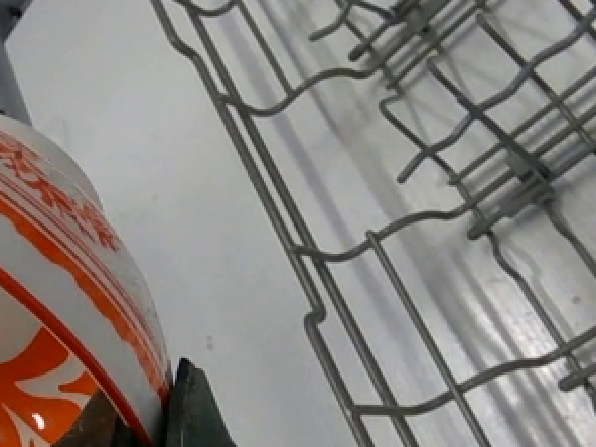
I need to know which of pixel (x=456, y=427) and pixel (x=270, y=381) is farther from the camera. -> pixel (x=270, y=381)
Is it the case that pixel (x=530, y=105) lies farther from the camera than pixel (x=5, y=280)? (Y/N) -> Y
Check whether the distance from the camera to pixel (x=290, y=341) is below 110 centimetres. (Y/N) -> Y
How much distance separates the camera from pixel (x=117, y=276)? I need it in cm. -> about 11.9 centimetres
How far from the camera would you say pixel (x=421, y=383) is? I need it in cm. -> about 40.6 centimetres
